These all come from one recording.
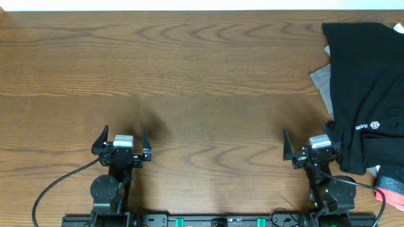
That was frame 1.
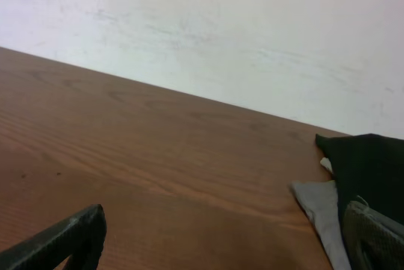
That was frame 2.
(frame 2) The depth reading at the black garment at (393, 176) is 381 mm.
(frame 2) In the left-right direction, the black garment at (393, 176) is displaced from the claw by 269 mm right.
